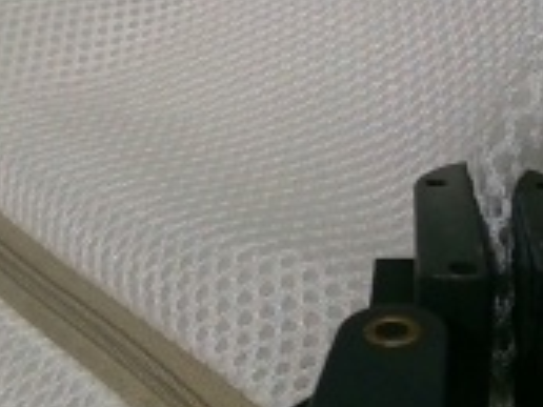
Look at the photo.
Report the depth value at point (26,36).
About 21.4 centimetres
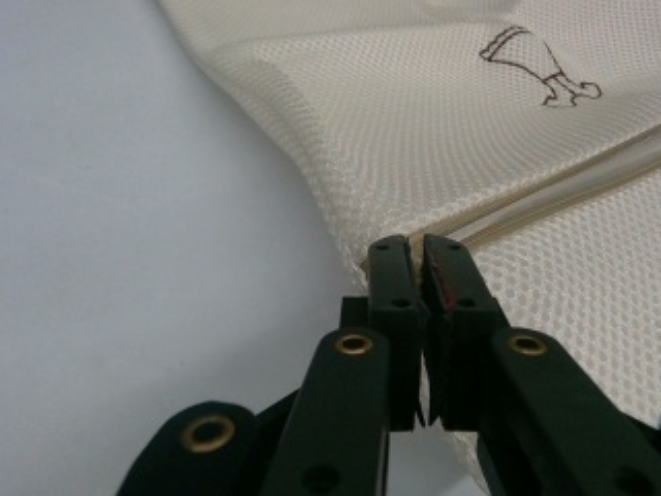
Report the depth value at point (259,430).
About 6.3 centimetres
